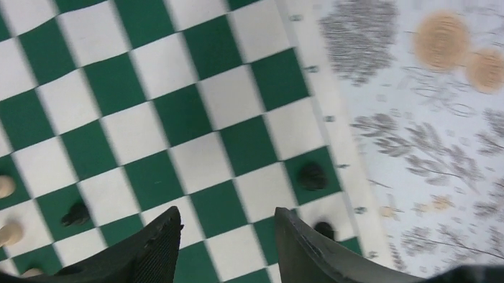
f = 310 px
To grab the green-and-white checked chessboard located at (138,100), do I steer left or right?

left

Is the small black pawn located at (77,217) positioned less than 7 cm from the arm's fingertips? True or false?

false

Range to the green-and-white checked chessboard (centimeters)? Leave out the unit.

22

